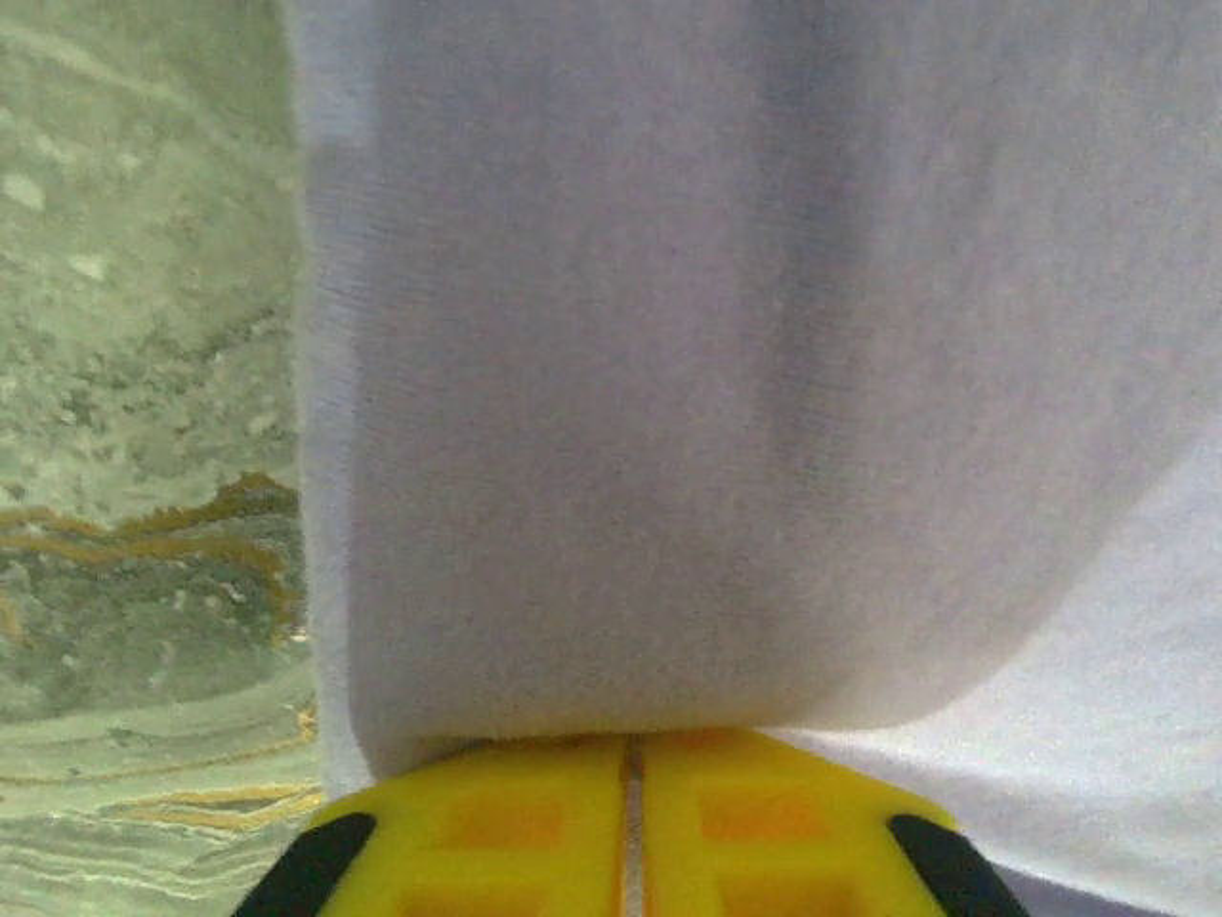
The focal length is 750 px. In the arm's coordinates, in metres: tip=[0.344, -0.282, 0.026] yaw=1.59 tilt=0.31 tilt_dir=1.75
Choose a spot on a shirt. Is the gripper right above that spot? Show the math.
Shirt: at (764, 383)
Where the gripper would land: (618, 712)
Gap right in the image ≈ 0.017 m
Gap up in the image ≈ 0.044 m
Image right, in the arm's axes = (cos(yaw), sin(yaw)) = (cos(1.59), sin(1.59)) = (-0.019, 1.000)
Image up, in the arm's axes = (-sin(yaw), cos(yaw)) = (-1.000, -0.019)
Move = gap right × image right + gap up × image up = 0.017 × (-0.019, 1.000) + 0.044 × (-1.000, -0.019) = (-0.044, 0.016) m
Goal = tip + move = (0.344, -0.282) + (-0.044, 0.016) = (0.300, -0.266) m
Distance to move = √((-0.044)² + 0.016²) = 0.047 m
Lined up (within 0.02 m)? 0.047 ≥ 0.02, so no
